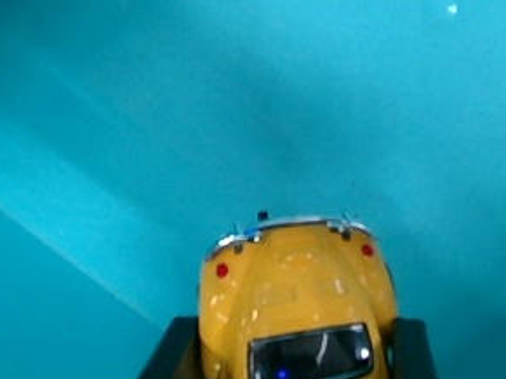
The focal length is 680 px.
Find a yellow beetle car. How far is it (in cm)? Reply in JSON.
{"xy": [301, 360], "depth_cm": 13.2}
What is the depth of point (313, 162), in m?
0.199
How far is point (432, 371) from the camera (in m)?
0.133
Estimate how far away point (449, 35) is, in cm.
17.9
